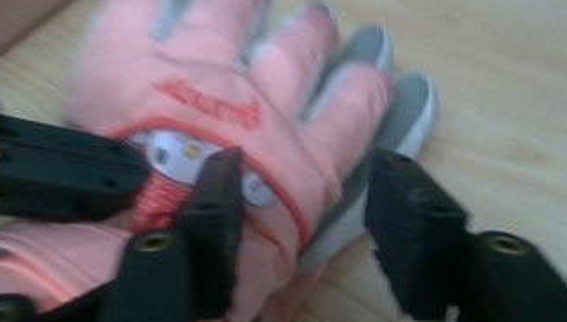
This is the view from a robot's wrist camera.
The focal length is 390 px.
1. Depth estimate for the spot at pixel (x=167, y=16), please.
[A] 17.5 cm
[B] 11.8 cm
[B]
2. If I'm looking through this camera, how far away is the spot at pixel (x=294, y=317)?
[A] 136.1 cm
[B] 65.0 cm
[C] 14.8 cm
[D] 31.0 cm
[C]
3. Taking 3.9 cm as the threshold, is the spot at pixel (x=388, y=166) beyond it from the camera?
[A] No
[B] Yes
[B]
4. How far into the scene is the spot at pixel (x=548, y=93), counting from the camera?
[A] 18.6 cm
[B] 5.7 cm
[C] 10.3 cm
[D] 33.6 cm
[A]
